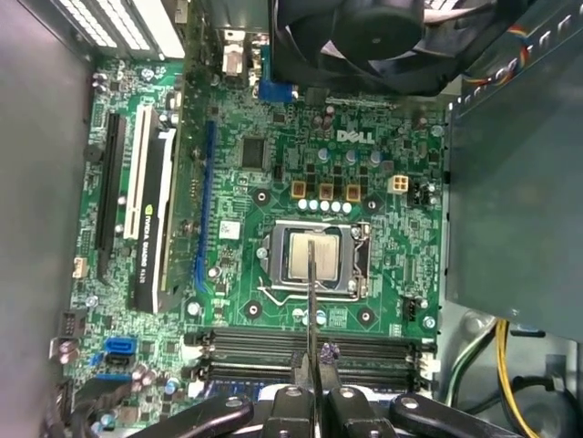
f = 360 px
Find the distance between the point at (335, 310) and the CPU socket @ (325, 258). 36 mm
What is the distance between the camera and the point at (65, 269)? 229 mm
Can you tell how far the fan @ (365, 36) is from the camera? 153 mm
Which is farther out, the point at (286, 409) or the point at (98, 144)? the point at (98, 144)
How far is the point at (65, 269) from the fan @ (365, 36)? 221 mm
